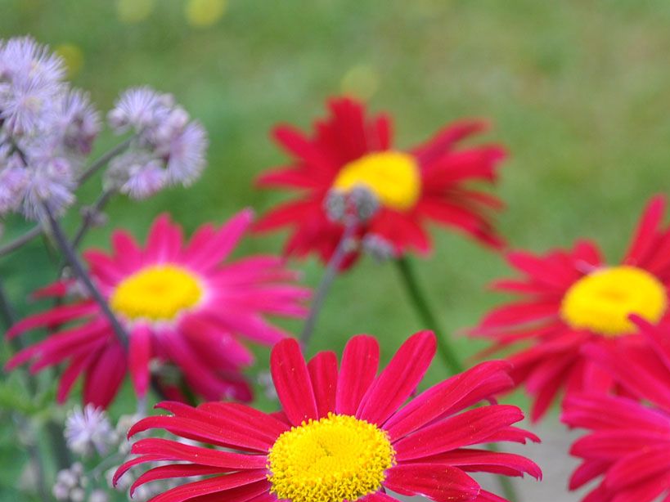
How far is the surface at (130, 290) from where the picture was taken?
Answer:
415 mm
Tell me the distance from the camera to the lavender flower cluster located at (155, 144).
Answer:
366 mm
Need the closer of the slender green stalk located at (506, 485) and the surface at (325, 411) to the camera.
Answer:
the surface at (325, 411)
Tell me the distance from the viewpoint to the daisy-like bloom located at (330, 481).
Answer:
312 mm
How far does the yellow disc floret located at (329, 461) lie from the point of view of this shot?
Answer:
314 mm
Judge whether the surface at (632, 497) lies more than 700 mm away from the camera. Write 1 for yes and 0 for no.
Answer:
0
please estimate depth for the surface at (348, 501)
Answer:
312 mm
